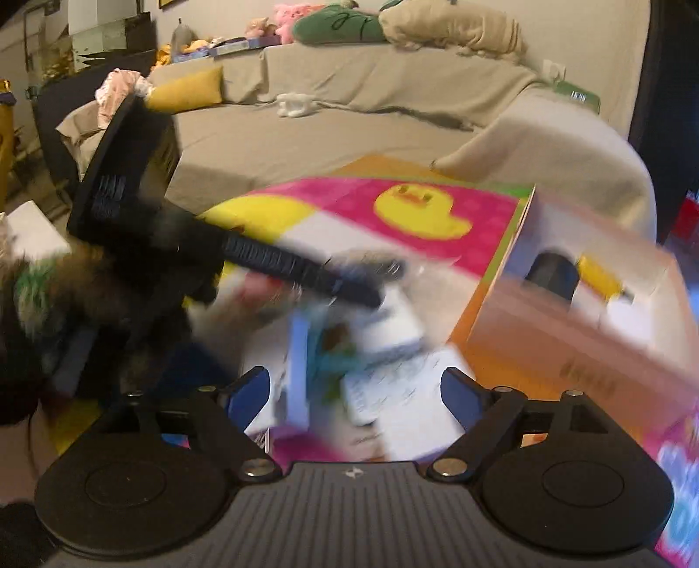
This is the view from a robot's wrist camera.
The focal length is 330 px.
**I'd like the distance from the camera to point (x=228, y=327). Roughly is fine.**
About 0.25 meters

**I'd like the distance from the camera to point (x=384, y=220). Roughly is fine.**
About 0.37 meters

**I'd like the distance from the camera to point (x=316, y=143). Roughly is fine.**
About 0.78 meters

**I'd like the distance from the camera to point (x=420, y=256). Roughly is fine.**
About 0.32 meters

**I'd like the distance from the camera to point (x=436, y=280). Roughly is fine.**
About 0.30 meters

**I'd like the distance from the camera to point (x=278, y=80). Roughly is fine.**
About 1.20 meters

